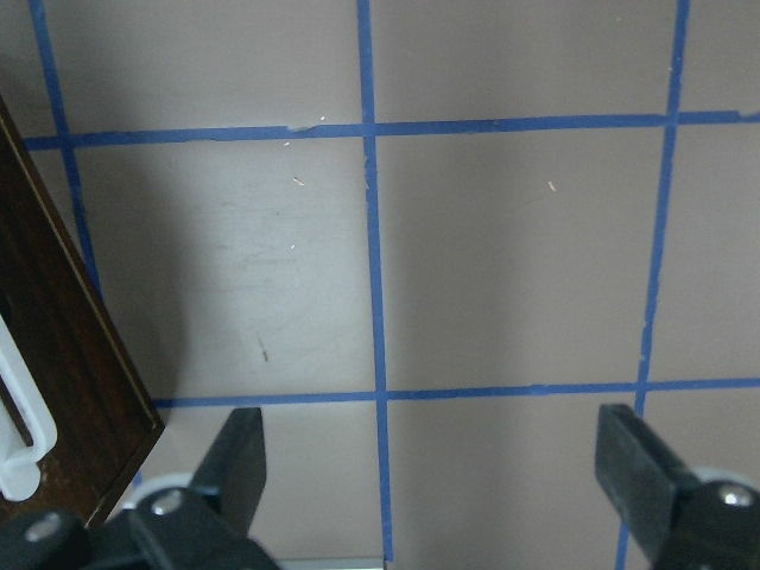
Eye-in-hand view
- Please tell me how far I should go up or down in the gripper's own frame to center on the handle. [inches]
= down 4.3
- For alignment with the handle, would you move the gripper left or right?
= left
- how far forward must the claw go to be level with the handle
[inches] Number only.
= 5.9
